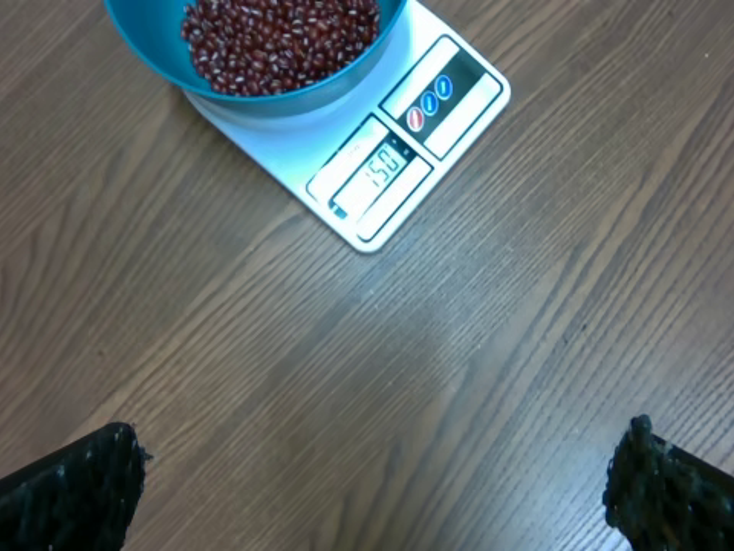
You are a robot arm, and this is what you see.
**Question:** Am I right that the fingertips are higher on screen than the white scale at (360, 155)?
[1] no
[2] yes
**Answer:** [1]

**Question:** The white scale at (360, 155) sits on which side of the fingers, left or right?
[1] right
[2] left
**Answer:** [2]

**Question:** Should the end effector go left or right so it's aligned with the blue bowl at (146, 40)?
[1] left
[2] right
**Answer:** [1]

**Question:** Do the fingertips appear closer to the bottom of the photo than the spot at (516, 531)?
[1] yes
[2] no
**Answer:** [2]

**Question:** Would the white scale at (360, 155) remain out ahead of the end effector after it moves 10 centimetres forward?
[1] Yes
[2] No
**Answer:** [1]

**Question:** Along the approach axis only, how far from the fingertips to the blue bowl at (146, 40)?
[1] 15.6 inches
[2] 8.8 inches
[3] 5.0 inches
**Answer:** [2]

